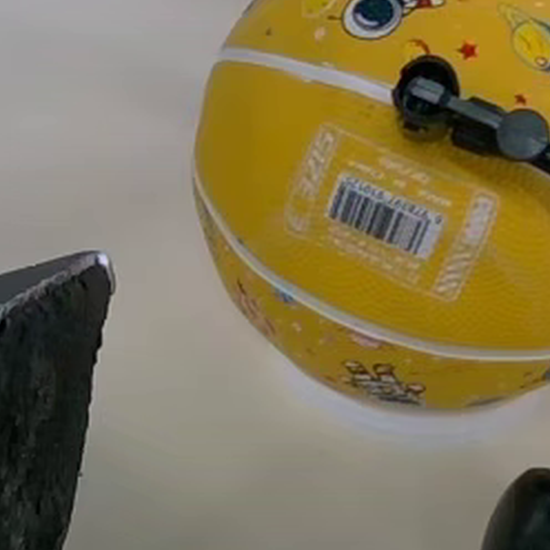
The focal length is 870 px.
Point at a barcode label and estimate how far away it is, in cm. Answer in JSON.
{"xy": [360, 207], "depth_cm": 25.3}
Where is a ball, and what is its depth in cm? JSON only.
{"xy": [424, 276], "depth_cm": 25.4}
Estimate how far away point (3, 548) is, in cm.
7.1
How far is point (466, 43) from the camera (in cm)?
25.2
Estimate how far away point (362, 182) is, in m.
0.251
